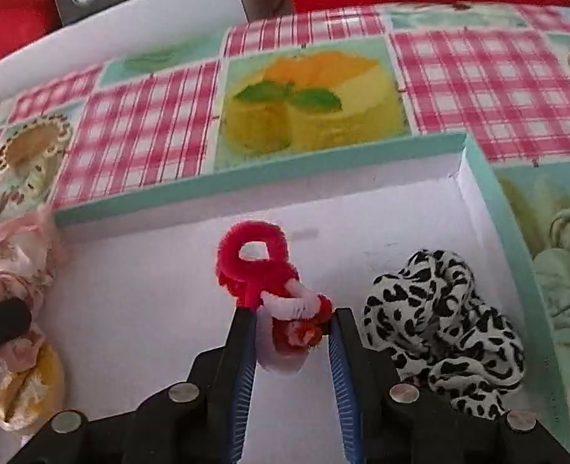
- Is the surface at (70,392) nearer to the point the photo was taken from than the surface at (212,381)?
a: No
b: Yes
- a: No
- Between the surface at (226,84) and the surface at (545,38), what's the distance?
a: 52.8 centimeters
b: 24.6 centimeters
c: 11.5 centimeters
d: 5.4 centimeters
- b: 24.6 centimeters
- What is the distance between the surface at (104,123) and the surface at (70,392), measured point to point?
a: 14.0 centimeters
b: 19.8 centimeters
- b: 19.8 centimeters
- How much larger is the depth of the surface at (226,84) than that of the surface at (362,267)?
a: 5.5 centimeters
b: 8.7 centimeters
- b: 8.7 centimeters
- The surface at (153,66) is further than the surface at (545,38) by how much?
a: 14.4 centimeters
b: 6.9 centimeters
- b: 6.9 centimeters
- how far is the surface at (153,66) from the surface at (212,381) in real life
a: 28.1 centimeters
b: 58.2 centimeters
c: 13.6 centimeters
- a: 28.1 centimeters
